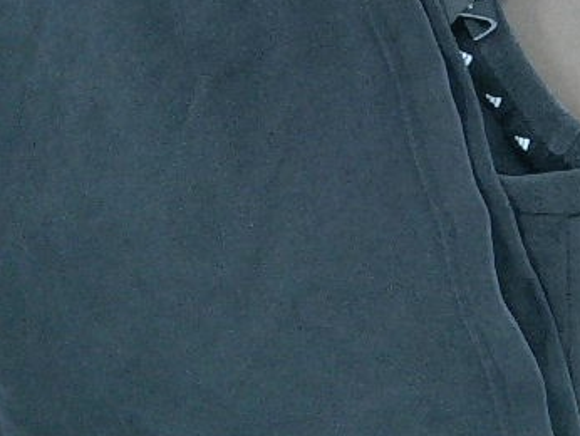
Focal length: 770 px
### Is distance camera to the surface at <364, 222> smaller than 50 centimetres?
yep

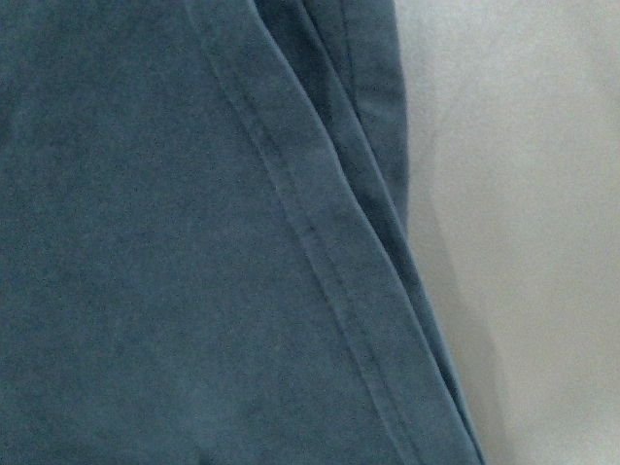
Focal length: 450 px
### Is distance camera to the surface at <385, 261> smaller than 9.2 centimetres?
nope

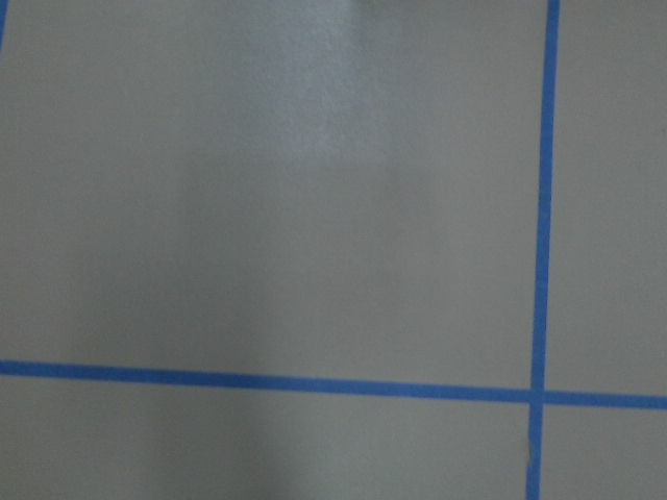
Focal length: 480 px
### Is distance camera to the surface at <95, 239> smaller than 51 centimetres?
yep

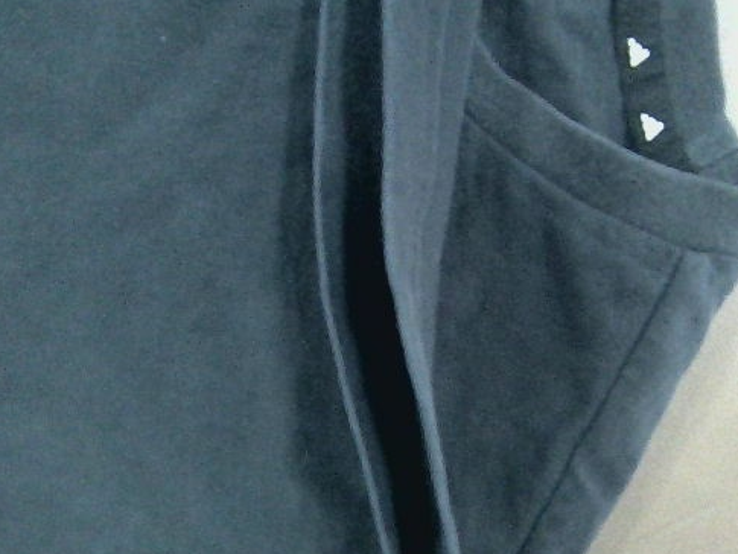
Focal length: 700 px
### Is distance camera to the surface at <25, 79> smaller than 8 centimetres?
nope

